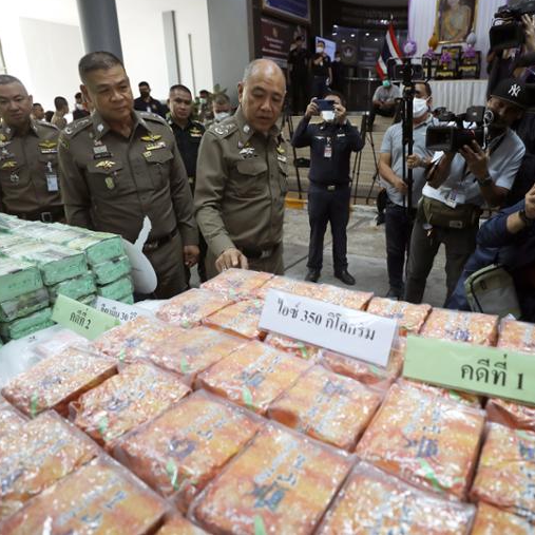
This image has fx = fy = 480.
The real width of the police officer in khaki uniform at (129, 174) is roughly 49.1 centimeters.
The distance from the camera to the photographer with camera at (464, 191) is 215.4 centimeters.
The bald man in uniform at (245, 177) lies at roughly 185.9 centimeters from the camera.
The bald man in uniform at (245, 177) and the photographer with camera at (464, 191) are 100.5 centimeters apart.
